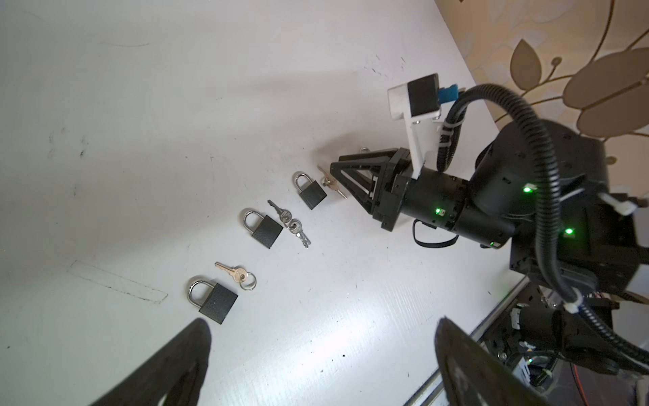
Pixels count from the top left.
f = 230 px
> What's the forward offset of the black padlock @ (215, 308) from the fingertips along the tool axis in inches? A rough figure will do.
approx. 5 inches
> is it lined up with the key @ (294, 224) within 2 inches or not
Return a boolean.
false
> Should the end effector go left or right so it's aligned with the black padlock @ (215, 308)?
left
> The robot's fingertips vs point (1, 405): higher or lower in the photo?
higher
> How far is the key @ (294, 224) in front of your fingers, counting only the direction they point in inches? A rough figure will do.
approx. 8 inches
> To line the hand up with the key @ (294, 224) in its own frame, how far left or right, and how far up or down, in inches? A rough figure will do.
left 1 inch, then down 3 inches
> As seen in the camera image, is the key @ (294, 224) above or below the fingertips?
above
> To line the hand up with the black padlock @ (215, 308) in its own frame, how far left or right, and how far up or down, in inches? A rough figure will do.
left 5 inches, then down 5 inches
